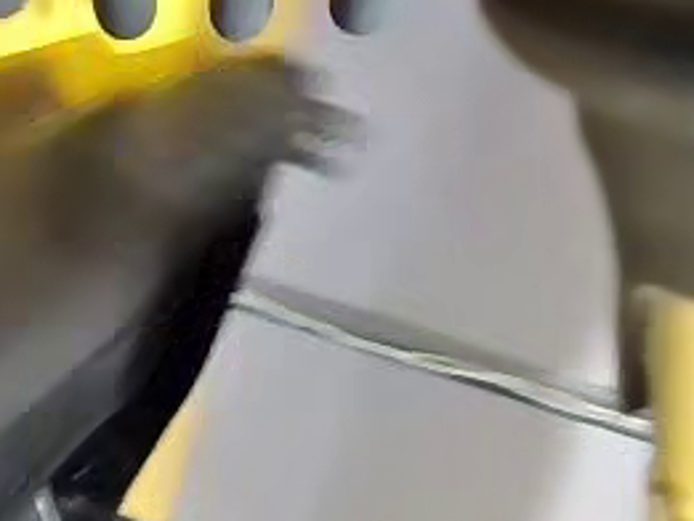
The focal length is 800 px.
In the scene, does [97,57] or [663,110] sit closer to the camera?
[663,110]

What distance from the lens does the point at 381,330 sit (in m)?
0.651

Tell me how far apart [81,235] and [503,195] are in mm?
499

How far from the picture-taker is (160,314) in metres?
0.182

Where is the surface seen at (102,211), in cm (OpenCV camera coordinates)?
(-5.4, -1.1, 17.1)

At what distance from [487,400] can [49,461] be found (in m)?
0.543

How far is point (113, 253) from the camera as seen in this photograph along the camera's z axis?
0.551 feet

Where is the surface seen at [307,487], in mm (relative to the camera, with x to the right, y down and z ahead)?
(-35, 188, 680)

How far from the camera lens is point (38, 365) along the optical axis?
0.141 meters

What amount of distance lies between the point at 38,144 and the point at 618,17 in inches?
5.31

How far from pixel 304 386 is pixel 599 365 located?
22.6 cm

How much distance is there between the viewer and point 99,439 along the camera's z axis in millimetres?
163

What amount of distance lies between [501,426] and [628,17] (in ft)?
2.023

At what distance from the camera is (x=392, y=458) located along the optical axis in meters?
0.672

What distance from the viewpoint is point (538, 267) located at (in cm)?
64.0

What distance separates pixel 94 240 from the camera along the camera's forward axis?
16.4cm

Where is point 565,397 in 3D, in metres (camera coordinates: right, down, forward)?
(0.165, 0.104, 0.658)

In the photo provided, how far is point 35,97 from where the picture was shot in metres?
0.191

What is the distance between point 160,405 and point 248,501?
53.1cm
